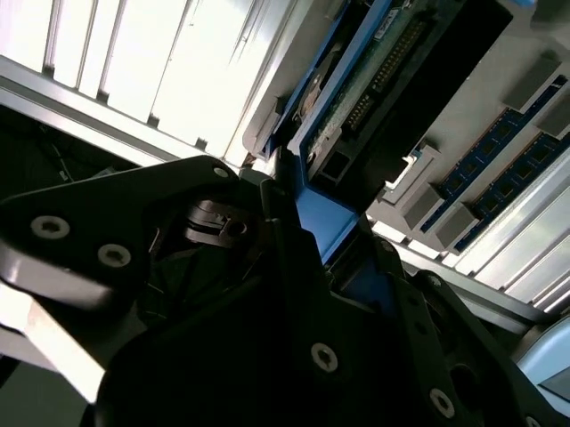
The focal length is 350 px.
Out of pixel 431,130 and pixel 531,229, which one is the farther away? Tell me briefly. Between pixel 431,130 and pixel 531,229, the object deeper in the scene is pixel 531,229.
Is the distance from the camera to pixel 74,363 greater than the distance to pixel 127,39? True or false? false
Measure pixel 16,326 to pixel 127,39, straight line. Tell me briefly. The vector from pixel 16,326 to pixel 127,39 has a length of 232 millimetres.
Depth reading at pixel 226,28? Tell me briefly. Relative to the camera, pixel 226,28 sits at a depth of 238 millimetres.
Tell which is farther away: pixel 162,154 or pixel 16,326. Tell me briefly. Comparing how far pixel 162,154 and pixel 16,326 are from the camera, the farther is pixel 162,154.
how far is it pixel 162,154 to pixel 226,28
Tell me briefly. Taking depth into account, pixel 162,154 and pixel 226,28 are 109 millimetres apart.
